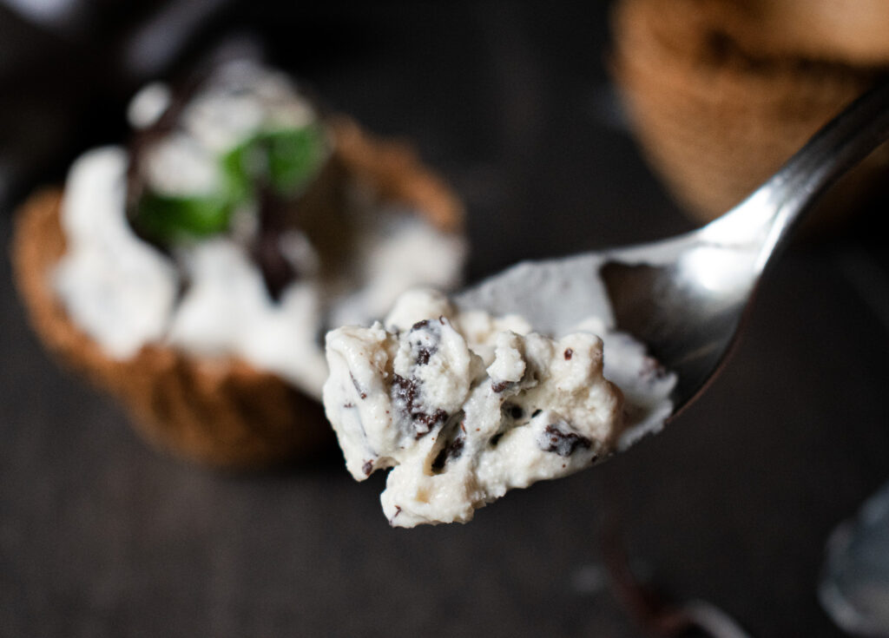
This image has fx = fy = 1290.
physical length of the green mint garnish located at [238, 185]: 0.048 m.
